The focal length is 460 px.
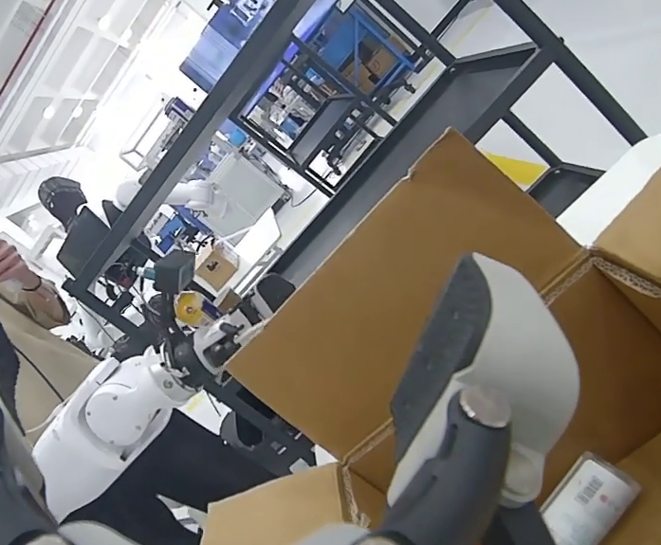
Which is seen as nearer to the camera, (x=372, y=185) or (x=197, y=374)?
(x=197, y=374)

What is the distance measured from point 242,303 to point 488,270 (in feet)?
1.491

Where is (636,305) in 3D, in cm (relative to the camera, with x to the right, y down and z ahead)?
(19.0, 2.2, 32.5)

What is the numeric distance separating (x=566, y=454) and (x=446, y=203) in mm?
204

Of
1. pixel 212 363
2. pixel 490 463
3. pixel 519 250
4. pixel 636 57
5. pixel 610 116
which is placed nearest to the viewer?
pixel 490 463

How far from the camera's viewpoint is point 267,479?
3.420ft

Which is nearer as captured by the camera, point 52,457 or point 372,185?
point 52,457

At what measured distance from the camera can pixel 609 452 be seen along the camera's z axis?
1.231ft

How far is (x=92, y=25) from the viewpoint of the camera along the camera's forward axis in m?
4.771

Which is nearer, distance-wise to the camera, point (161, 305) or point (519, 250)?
point (519, 250)

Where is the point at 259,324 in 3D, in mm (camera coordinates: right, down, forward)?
(-82, 64, 514)

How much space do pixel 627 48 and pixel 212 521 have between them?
221.9 cm

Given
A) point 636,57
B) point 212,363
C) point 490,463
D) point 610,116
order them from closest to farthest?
point 490,463
point 212,363
point 610,116
point 636,57

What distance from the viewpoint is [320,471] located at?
1.224 feet

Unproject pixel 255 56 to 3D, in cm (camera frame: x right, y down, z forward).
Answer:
(-10.7, -30.6, 63.6)

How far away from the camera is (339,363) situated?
34.9cm

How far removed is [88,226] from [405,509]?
5.021 ft

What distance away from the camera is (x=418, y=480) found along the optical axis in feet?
0.246

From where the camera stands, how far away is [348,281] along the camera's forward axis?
1.087ft

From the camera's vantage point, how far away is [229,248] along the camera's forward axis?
1.851m

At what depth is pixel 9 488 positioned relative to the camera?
62 millimetres

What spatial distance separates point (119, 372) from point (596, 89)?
2.588 ft
